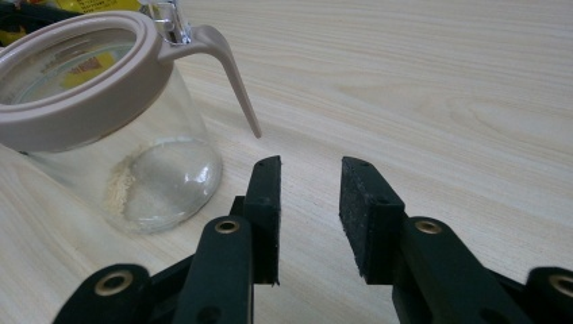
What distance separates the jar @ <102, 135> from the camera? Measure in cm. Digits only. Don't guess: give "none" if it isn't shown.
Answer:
11.2
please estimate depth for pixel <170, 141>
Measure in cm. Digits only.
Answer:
14.8
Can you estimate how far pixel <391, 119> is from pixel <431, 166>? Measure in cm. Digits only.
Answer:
4.5
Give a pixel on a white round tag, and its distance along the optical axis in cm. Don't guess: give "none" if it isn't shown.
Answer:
none
